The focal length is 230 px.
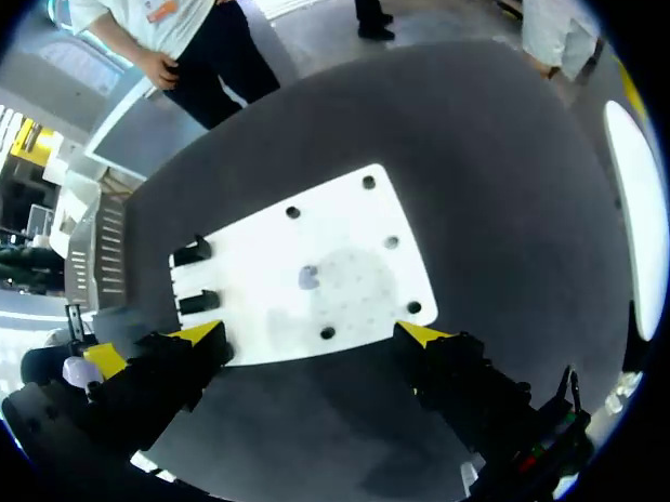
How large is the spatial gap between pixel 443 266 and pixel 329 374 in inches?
5.78

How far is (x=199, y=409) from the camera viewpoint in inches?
8.94

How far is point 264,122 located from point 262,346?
0.909 feet

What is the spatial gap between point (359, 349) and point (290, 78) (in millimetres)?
1569

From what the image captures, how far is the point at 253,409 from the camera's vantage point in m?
0.211

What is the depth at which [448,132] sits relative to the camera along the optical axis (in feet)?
0.665

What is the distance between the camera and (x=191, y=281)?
9.69 inches

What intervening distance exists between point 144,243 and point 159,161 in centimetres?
163.5

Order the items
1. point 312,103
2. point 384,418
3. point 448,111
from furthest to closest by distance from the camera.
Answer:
point 312,103, point 448,111, point 384,418

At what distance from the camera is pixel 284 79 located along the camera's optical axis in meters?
1.163

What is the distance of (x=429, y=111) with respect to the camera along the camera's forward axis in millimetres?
211

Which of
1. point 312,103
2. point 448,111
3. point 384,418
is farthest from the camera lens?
point 312,103

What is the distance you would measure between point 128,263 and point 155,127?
1.750m

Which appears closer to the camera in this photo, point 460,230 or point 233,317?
point 460,230

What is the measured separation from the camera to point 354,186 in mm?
215

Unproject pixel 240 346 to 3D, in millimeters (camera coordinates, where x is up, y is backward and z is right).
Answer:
(-106, -220, -101)

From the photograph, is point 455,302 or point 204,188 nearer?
point 455,302

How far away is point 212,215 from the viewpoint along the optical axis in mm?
257

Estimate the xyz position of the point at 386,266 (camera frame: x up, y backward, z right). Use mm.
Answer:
(-14, -198, 46)

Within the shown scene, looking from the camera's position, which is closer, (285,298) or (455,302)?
(455,302)

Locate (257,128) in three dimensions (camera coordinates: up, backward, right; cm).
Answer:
(16.6, -26.4, -10.3)

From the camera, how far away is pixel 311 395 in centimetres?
20.0

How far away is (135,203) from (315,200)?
15.17 inches
